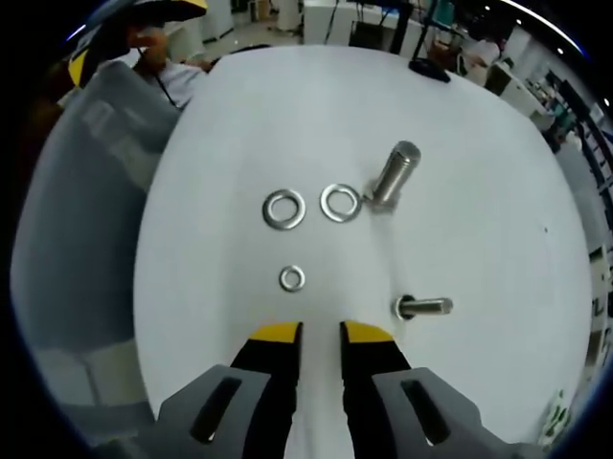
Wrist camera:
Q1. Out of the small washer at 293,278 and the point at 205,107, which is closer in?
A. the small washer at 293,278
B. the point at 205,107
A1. A

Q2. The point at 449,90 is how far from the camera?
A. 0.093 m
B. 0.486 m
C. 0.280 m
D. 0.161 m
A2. C

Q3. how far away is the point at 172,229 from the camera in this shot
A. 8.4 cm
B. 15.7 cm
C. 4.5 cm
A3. B

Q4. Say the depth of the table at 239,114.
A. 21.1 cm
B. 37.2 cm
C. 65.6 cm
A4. A

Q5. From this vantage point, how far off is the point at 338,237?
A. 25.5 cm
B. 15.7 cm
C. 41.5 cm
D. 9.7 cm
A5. B

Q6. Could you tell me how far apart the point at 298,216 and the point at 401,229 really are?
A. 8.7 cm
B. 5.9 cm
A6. A

